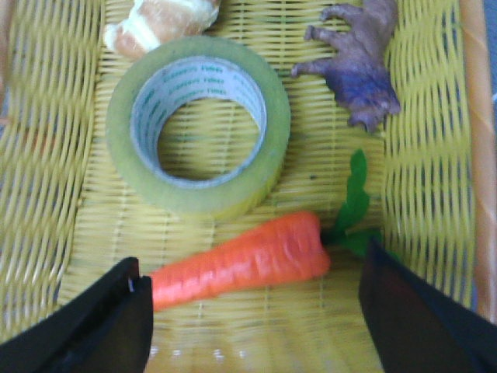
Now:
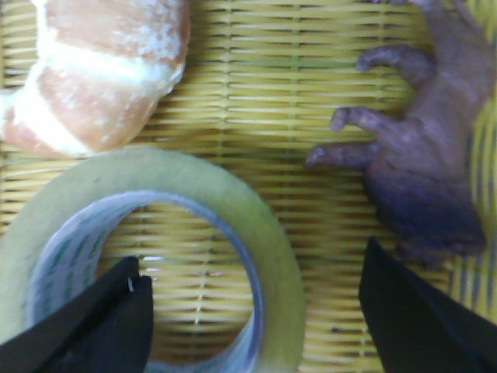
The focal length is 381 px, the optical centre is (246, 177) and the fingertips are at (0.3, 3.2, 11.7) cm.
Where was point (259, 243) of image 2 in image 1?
[263, 80]
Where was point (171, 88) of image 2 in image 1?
[210, 23]
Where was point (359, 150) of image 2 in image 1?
[322, 60]
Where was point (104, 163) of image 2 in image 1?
[177, 43]
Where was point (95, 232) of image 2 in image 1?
[162, 105]
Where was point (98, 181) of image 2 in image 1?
[174, 52]
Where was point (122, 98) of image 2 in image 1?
[185, 18]
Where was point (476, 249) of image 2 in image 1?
[394, 110]
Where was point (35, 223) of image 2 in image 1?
[138, 74]
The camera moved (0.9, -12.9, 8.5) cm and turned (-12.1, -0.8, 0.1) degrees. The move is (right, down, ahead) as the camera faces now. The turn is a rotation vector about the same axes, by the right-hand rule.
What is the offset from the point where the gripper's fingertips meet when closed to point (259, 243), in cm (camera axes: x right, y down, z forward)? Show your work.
In image 1: (263, 80)
Lens distortion: small
Corrected for the turn = (263, 80) rotated by (12.1, 0.8, -0.1) degrees = (270, -12)
Disparity in y = -12 − 243 = -255 px
Pixels from centre = -12 − 177 = -189 px
Depth = (focal length × move down − pixels from centre × move ahead) ÷ disparity = (381 × (-12.9) − (-189) × 8.5) ÷ (-255) = (-4914.9 − (-1606.5)) ÷ (-255) = -3308.4 ÷ (-255) = 13.0 cm
Right of the camera = (x − centre x) × depth ÷ focal length = (259 − 246) × 13.0 ÷ 381 = 0.4 cm
Down from the camera = (y − centre y) × depth ÷ focal length = (243 − 177) × 13.0 ÷ 381 = 2.3 cm
From the fingertips = (right, down, depth) − fingertips = (0.4, 2.3, 13.0) − (0.3, 3.2, 11.7) = (0.1, -0.9, 1.3) cm
Would closing now pinch that exact spot? no
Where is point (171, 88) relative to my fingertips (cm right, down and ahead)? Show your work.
In image 1: (210, 23)
Lens distortion: small
Corrected for the turn = (210, 23) rotated by (12.1, 0.8, -0.1) degrees = (211, -81)
Disparity in y = -81 − 88 = -169 px
Pixels from centre = -81 − 177 = -258 px
Depth = (focal length × move down − pixels from centre × move ahead) ÷ disparity = (381 × (-12.9) − (-258) × 8.5) ÷ (-169) = (-4914.9 − (-2193)) ÷ (-169) = -2721.9 ÷ (-169) = 16.1 cm
Right of the camera = (x − centre x) × depth ÷ focal length = (171 − 246) × 16.1 ÷ 381 = -3.2 cm
Down from the camera = (y − centre y) × depth ÷ focal length = (88 − 177) × 16.1 ÷ 381 = -3.8 cm
From the fingertips = (right, down, depth) − fingertips = (-3.2, -3.8, 16.1) − (0.3, 3.2, 11.7) = (-3.5, -7.0, 4.4) cm
Would closing now pinch that exact spot? no
